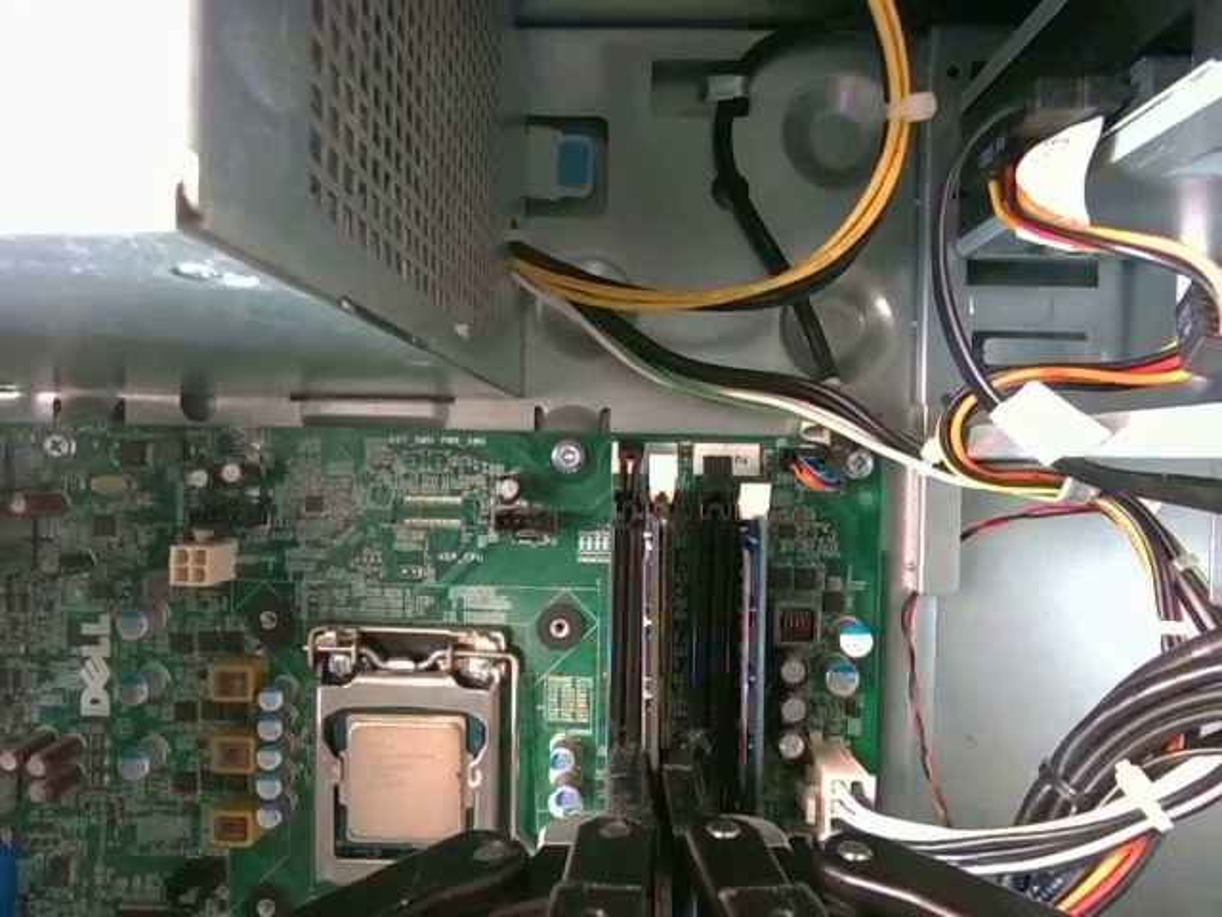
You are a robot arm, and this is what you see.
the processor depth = 187 mm.
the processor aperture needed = 31 mm.
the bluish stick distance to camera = 171 mm.
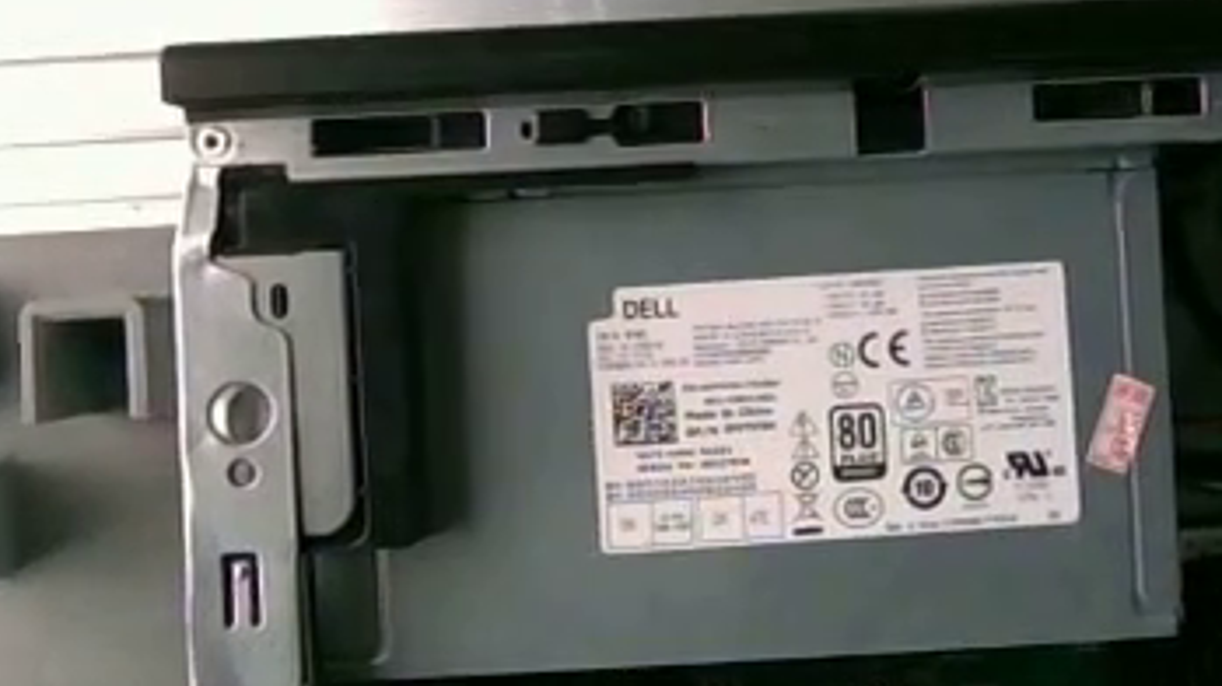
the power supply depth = 223 mm.
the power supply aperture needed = 77 mm.
